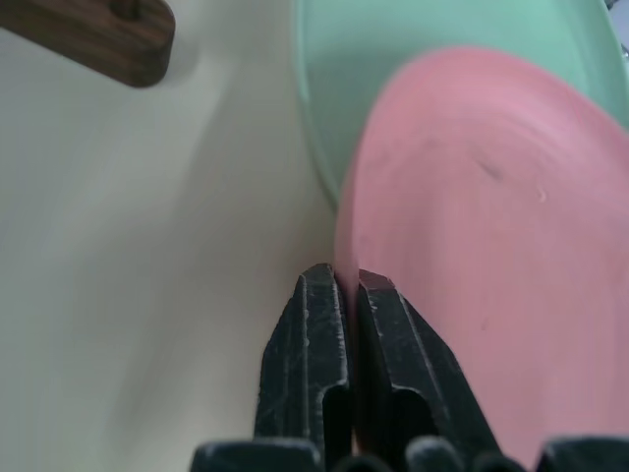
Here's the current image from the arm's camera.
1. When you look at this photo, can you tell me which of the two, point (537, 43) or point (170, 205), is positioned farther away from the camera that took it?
point (537, 43)
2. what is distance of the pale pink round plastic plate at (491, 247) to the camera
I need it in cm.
14.4
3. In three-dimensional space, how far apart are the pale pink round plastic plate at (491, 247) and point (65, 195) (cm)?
14.6
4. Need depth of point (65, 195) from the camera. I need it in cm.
11.7
